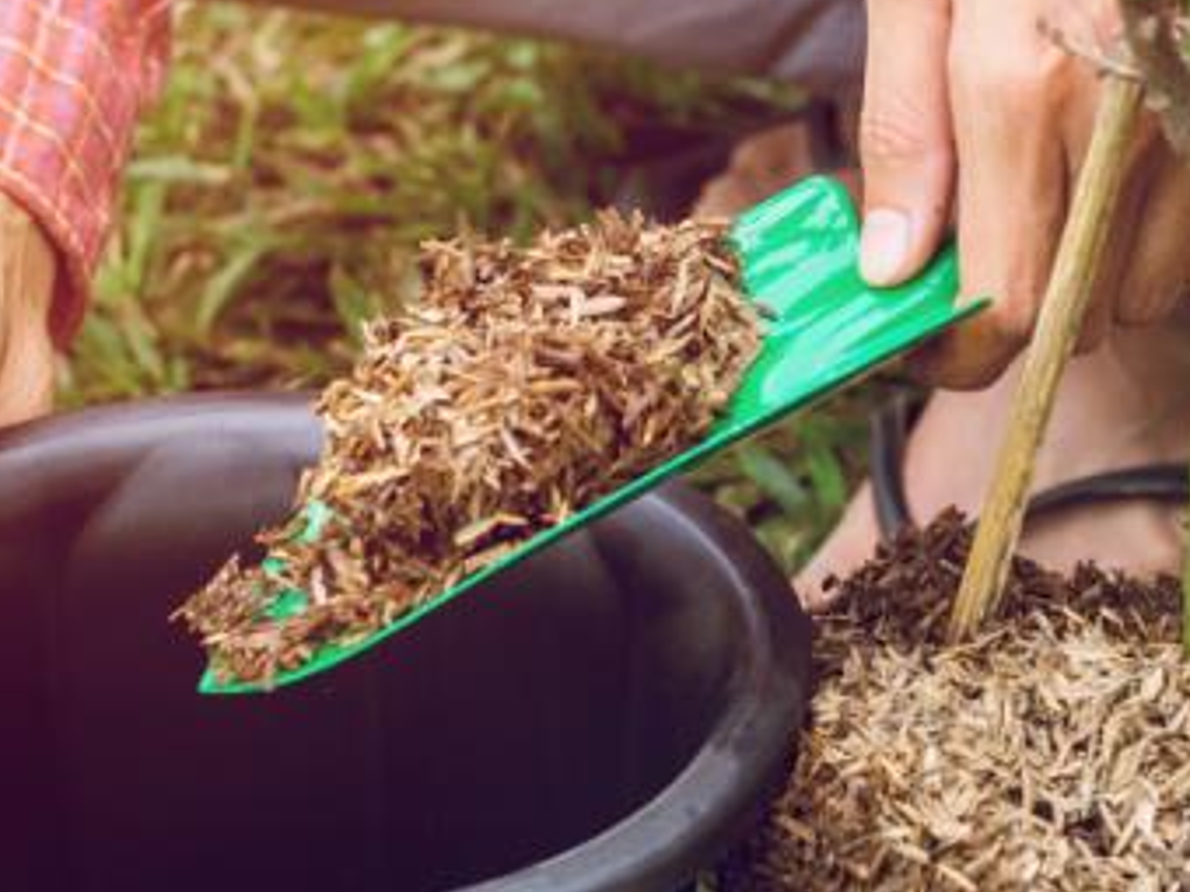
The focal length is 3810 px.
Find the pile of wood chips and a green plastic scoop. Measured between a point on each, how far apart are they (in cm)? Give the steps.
Pile of wood chips: at (488, 425), depth: about 90.2 cm
Green plastic scoop: at (775, 383), depth: about 94.4 cm
Offset across the image: about 6.8 cm
Depth offset = 94.4 - 90.2 = 4.2 cm
Total distance = sqrt(offset across the image^2 + depth offset^2) = sqrt(6.8^2 + 4.2^2) = 8.0 cm
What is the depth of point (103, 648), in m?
1.00
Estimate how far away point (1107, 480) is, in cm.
125.7
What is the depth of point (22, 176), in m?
1.07
